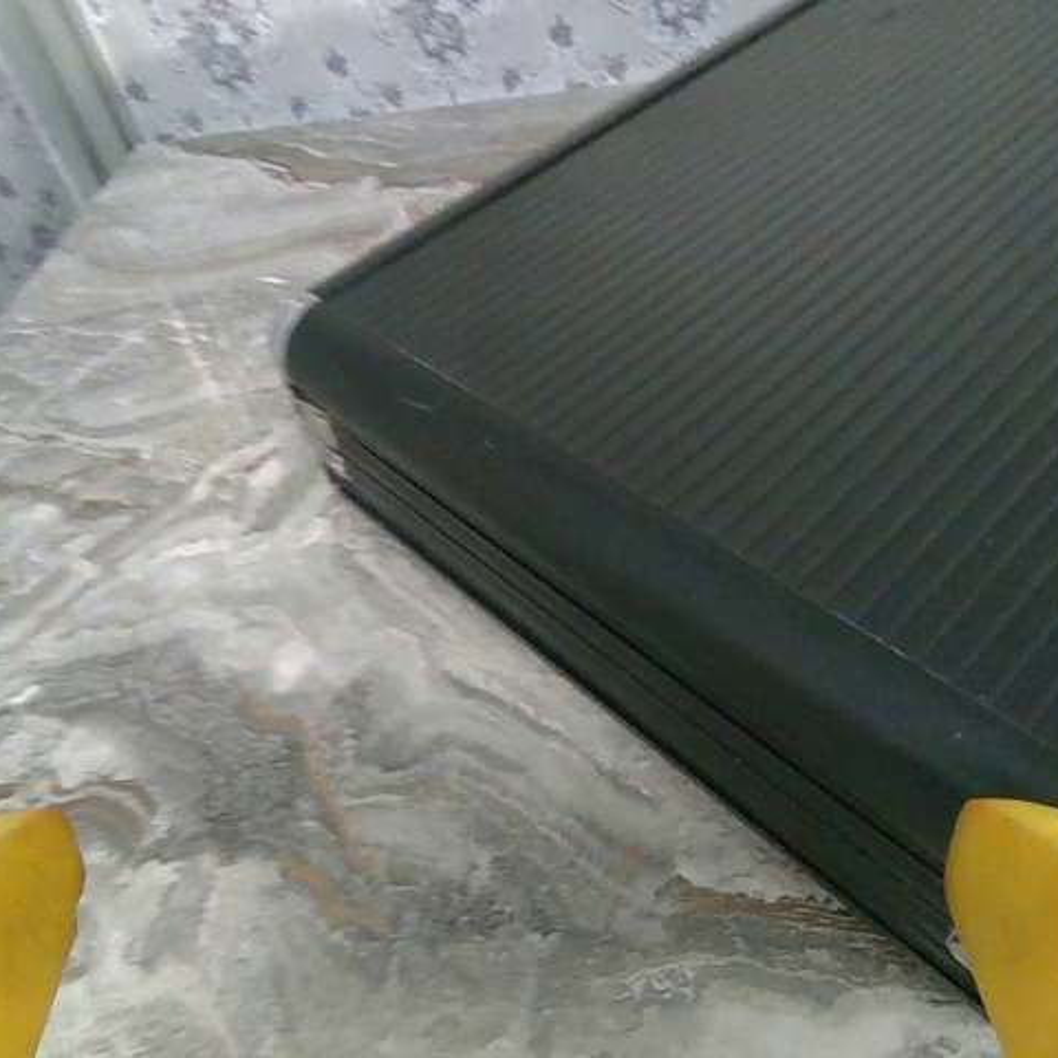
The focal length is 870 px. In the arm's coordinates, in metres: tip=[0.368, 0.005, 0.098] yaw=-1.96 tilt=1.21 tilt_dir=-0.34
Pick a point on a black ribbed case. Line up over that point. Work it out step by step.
Black ribbed case: at (838, 375)
Going straight down, the gripper lands at: (575, 1045)
Error right in the image ≈ 0.060 m
Error up in the image ≈ 0.091 m
Image right, in the arm's axes = (cos(yaw), sin(yaw)) = (cos(-1.96), sin(-1.96)) = (-0.379, -0.925)
Image up, in the arm's axes = (-sin(yaw), cos(yaw)) = (0.925, -0.379)
Move = error right · image right + error up · image up = 0.060 · (-0.379, -0.925) + 0.091 · (0.925, -0.379) = (0.061, -0.090) m
Goal = tip + move = (0.368, 0.005) + (0.061, -0.090) = (0.429, -0.085) m
Length of the move = √(0.061² + (-0.090)²) = 0.109 m
Lined up already (within 0.02 m)? 0.109 ≥ 0.02, so no
